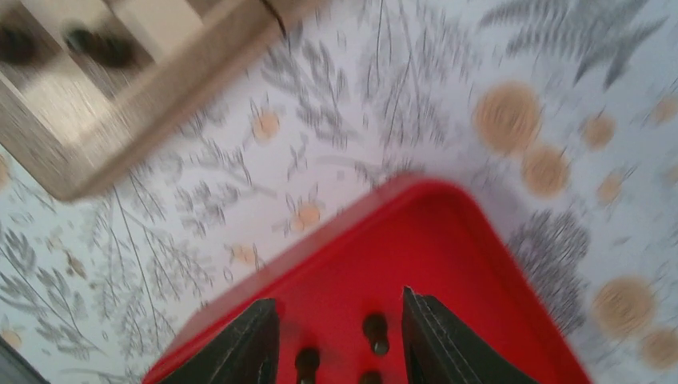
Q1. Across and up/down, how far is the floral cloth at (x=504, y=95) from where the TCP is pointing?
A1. right 0.09 m, up 0.04 m

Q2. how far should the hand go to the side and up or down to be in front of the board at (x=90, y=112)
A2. left 0.13 m, up 0.04 m

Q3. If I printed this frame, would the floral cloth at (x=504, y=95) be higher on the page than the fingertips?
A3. yes

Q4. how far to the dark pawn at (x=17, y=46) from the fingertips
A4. 0.19 m

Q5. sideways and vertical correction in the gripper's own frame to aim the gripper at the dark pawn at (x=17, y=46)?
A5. left 0.15 m, up 0.07 m

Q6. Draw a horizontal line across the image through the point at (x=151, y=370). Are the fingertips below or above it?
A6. above

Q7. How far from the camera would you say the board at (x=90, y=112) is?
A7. 0.17 m

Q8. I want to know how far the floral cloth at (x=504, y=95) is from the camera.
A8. 0.20 m

